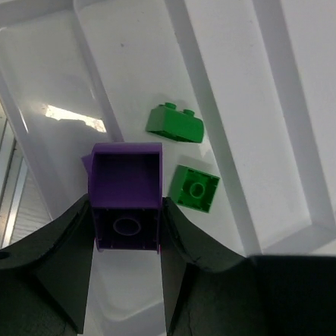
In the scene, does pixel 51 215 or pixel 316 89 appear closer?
pixel 51 215

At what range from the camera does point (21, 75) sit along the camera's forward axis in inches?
8.40

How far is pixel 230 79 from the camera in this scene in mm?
271

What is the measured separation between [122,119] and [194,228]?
6.33 inches

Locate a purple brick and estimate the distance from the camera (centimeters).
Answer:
[125, 180], 13.6 centimeters

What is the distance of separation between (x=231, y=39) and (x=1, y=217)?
0.25 metres

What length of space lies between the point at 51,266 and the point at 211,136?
217 millimetres

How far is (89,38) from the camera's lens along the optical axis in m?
0.23

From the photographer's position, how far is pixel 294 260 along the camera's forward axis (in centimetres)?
3.6

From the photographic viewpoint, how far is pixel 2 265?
0.06 meters

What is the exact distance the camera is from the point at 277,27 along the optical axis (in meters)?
0.28

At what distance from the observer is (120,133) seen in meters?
0.24

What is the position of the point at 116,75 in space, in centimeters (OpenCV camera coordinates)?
(-4.2, -7.5, 23.7)

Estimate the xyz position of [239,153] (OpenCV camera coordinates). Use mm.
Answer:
(65, -13, 282)

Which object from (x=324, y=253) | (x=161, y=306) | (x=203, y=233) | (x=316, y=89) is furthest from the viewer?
(x=324, y=253)

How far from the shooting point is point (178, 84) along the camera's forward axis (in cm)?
25.5

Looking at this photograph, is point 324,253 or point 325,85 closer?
point 325,85

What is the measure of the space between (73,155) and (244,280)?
21.4 centimetres
